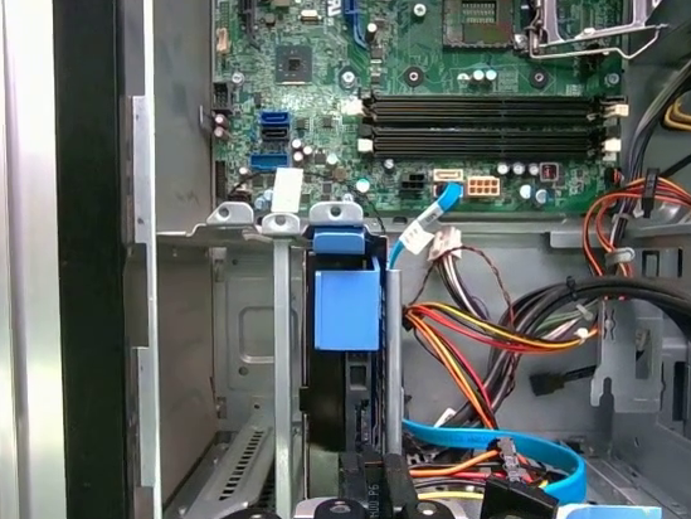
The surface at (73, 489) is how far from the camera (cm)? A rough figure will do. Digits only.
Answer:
15
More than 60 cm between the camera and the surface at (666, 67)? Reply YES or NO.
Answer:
NO
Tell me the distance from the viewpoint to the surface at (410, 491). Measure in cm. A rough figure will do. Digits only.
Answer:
12
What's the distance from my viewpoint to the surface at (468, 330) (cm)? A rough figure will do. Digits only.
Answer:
24
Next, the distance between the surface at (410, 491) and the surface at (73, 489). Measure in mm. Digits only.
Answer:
102
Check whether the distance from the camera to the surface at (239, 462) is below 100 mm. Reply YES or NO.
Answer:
NO
